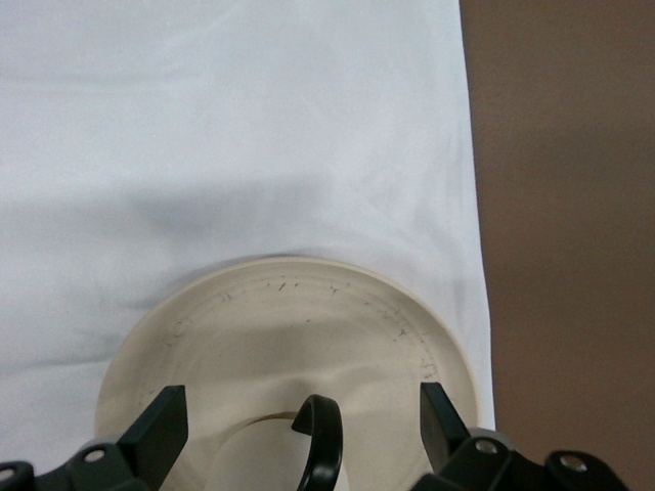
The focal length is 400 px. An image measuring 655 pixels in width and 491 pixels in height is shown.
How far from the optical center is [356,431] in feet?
0.86

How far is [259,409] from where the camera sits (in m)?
0.26

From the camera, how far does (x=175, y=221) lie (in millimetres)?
232

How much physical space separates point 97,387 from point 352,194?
7.91 inches

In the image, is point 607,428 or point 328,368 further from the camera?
point 607,428

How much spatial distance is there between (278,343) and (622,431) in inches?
10.09

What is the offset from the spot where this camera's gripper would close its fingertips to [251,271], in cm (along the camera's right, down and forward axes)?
(-3.5, -4.5, 6.9)

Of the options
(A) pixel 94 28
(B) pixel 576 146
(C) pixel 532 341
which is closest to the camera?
(A) pixel 94 28

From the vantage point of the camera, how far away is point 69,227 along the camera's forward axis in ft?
0.75

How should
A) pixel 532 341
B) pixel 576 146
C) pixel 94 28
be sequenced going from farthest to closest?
pixel 532 341 > pixel 576 146 > pixel 94 28

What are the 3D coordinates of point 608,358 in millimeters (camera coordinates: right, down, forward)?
(192, 77, 271)

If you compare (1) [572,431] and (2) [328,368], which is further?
(1) [572,431]

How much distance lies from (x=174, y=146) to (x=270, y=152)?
0.06m

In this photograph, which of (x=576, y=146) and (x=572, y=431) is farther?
(x=572, y=431)

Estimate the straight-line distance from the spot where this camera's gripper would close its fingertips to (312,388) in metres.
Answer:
0.10

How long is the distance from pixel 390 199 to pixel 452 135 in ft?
0.17

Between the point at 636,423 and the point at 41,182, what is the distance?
423mm

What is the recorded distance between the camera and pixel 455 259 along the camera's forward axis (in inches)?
9.75

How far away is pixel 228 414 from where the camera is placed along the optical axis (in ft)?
0.84

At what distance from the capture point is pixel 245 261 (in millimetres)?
239

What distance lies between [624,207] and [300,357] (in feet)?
0.75

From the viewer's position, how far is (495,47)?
22.7 centimetres

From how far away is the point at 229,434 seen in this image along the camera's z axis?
25.9cm

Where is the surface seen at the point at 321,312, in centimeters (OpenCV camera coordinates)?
(-0.5, 4.0, 24.5)

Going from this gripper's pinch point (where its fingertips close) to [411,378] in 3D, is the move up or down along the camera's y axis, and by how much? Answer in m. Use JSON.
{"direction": "down", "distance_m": 0.026}

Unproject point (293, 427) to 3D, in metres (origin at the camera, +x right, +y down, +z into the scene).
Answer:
(-0.023, 0.113, 0.248)

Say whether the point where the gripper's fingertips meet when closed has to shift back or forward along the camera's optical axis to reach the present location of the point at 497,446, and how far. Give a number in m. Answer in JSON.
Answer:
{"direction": "back", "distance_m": 0.061}
